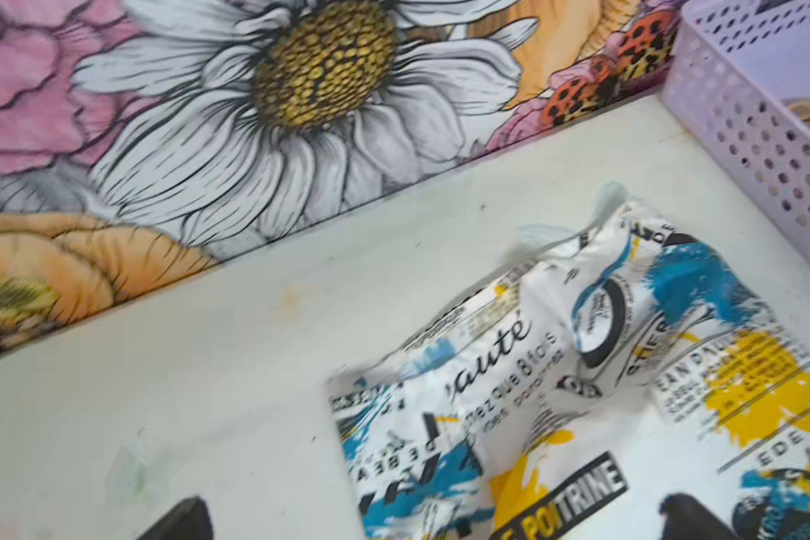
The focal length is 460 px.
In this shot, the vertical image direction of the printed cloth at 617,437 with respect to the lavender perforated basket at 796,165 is down.
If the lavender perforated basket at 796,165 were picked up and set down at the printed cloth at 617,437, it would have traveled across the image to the left.
